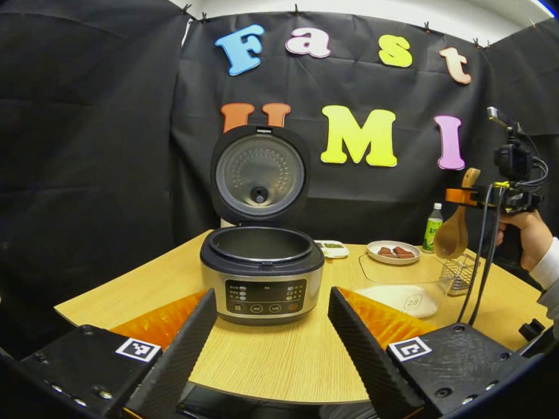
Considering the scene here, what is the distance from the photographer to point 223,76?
931 millimetres

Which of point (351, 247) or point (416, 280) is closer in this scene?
point (416, 280)

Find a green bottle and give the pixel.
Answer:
(433, 227)

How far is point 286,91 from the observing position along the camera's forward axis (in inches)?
35.98

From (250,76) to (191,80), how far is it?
294 millimetres

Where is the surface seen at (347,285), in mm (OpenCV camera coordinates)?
(169, 217, 547)

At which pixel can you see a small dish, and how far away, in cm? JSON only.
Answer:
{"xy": [394, 252], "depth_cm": 71.4}

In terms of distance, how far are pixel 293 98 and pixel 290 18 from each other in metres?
0.592

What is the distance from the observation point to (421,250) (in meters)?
0.769

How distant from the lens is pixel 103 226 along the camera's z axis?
0.701m

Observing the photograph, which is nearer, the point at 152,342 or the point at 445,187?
the point at 152,342

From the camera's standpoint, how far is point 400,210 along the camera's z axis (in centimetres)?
92.2

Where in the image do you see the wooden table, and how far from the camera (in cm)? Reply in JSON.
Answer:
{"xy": [281, 365], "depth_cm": 26.4}

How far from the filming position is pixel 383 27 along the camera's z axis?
0.804 metres

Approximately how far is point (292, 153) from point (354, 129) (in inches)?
20.34

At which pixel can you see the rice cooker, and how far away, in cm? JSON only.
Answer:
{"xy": [261, 276], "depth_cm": 33.1}

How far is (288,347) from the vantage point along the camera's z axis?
0.310m

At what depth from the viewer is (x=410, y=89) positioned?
852 mm

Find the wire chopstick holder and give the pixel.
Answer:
[459,274]

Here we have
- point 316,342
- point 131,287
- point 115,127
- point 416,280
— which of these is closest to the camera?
point 316,342

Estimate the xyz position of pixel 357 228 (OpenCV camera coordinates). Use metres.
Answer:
(0.330, 0.094, 0.965)

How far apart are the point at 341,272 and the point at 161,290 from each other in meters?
0.469
